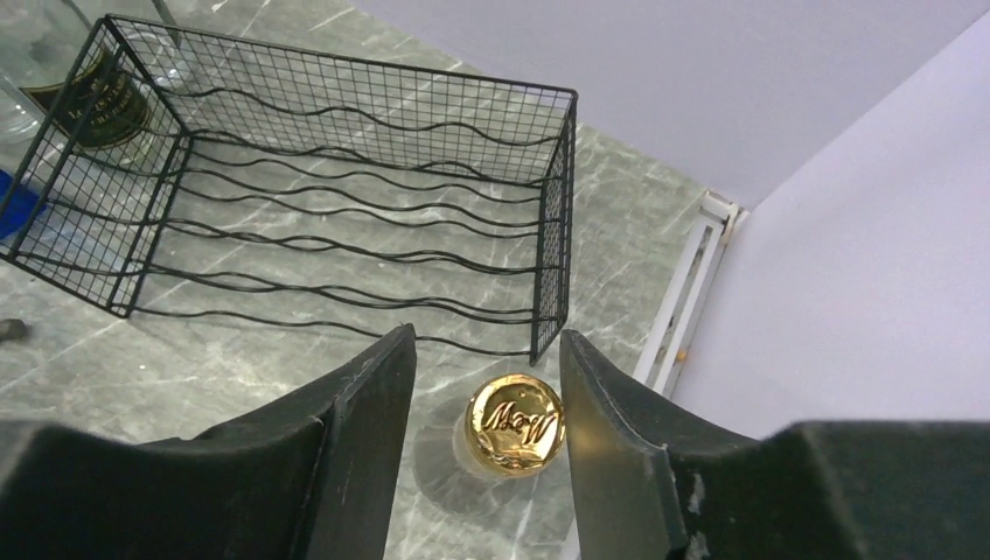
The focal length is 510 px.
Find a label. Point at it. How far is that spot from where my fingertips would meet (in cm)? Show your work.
Where the fingertips would meet: pixel (484, 341), depth ≈ 14.9 cm
Label: pixel (118, 116), depth ≈ 44.8 cm
Ahead = object depth − fingertip depth = 44.8 − 14.9 = 29.9 cm
Right of the fingertips ≈ -33.9 cm
Down from the fingertips ≈ -16.3 cm
Straight-line distance = √(ahead² + right² + down²) = √(29.9² + (-33.9)² + (-16.3)²) = 48.1 cm
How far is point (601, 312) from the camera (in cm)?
51.0
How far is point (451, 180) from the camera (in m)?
0.54
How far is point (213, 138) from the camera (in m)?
0.52
